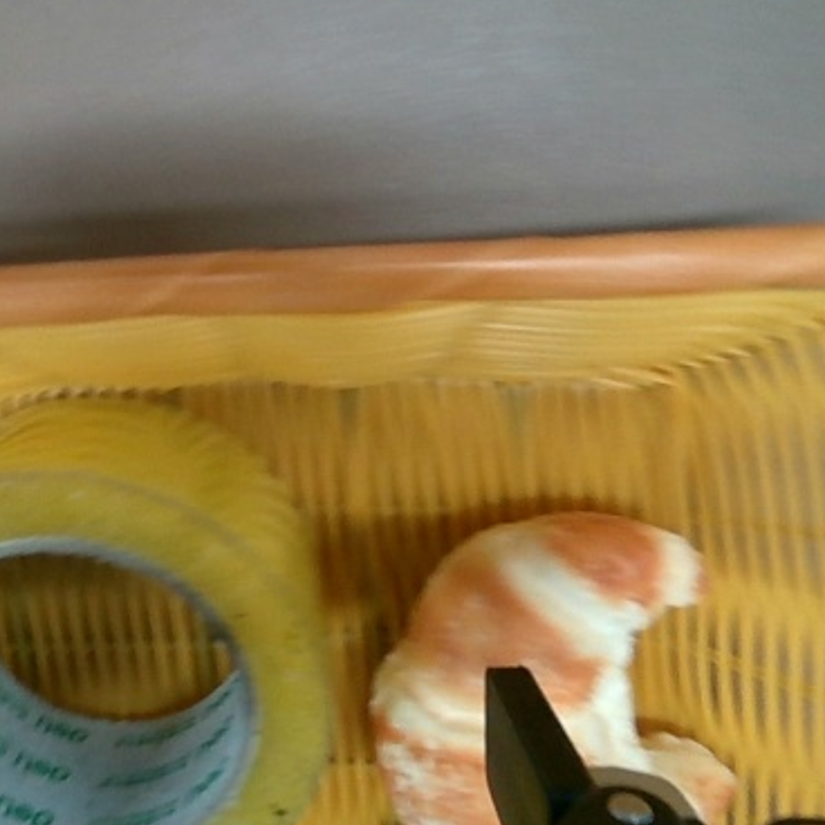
Suppose the arm on whichever side of the frame is closer handles the tape. Is that the right-side arm?
no
Turning the picture 90 degrees clockwise into portrait, which half would hold the tape, the top or bottom?
top
